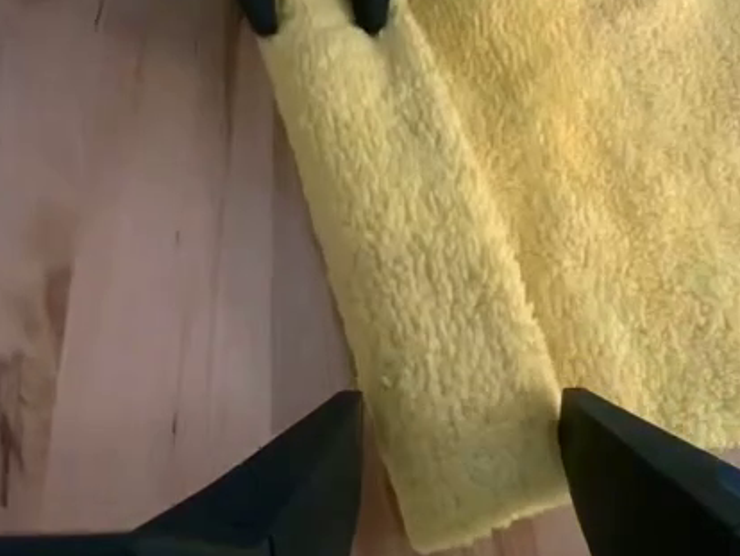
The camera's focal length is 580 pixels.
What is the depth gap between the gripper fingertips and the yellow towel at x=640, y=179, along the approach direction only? about 0.058m
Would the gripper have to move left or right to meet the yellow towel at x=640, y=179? right
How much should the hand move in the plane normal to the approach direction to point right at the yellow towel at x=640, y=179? 0.050m to the right, then 0.036m up
